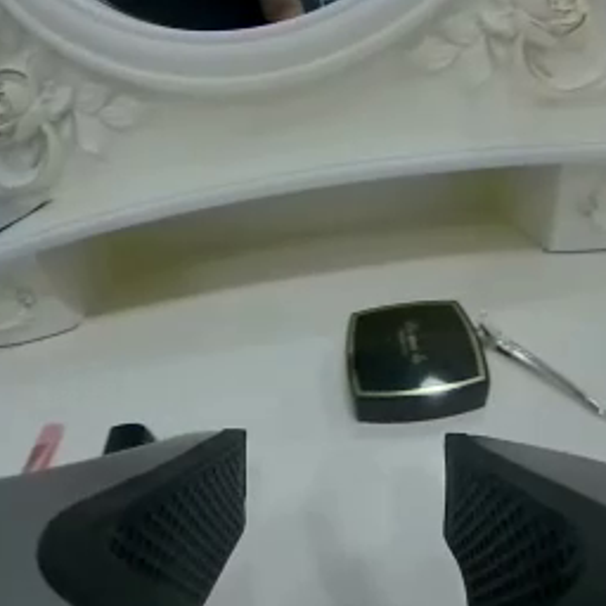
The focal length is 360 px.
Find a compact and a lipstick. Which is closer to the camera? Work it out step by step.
Compact: pixel (417, 360), depth ≈ 16.5 cm
Lipstick: pixel (129, 436), depth ≈ 14.2 cm
Compare the depths: 14.2 < 16.5
Answer: lipstick
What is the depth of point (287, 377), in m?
0.192
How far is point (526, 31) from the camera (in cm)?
26.8
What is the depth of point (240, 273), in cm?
29.8
